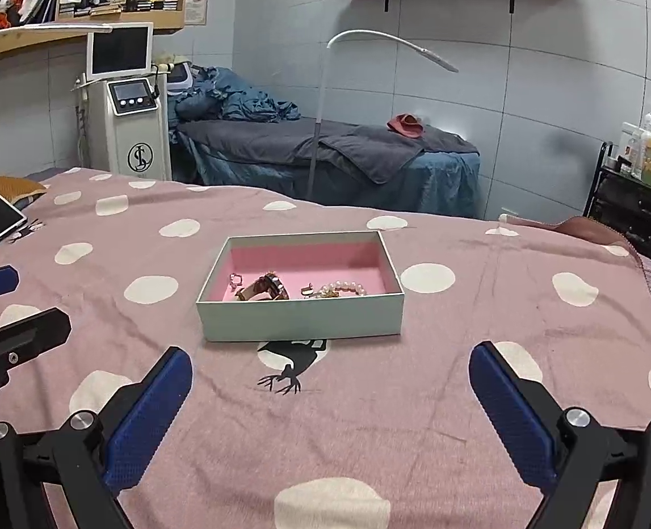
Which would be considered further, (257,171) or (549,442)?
(257,171)

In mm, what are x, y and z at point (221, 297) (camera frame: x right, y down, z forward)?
(-120, 39, 390)

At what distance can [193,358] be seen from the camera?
30.3 centimetres

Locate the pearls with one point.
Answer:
(346, 288)

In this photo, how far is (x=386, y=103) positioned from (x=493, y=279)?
59.31 inches

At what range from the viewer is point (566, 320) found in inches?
12.23

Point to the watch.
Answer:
(264, 288)

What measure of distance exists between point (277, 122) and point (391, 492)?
1.90 m

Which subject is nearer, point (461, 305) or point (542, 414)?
point (542, 414)

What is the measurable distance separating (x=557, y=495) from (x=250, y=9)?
121.72 inches

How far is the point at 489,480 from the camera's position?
0.584 feet

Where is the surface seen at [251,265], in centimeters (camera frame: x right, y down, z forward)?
(-9.8, 0.2, 45.7)

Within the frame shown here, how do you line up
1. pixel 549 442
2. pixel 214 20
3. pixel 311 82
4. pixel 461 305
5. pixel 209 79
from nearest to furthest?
pixel 549 442 → pixel 461 305 → pixel 209 79 → pixel 311 82 → pixel 214 20

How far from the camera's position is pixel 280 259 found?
0.46 meters

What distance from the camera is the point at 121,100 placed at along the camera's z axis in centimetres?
122.3

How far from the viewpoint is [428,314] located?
1.186ft

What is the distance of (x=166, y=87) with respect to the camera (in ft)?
4.43

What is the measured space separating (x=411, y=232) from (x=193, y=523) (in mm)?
488

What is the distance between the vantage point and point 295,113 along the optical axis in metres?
1.92
